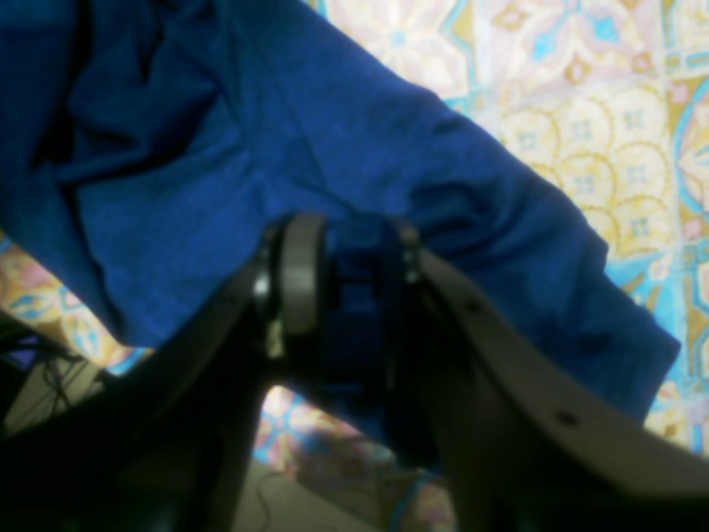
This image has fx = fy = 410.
Locate the navy fabric with one point. -> (x=315, y=148)
camera to the spot at (x=207, y=67) distance pls -> Around 18.0 cm
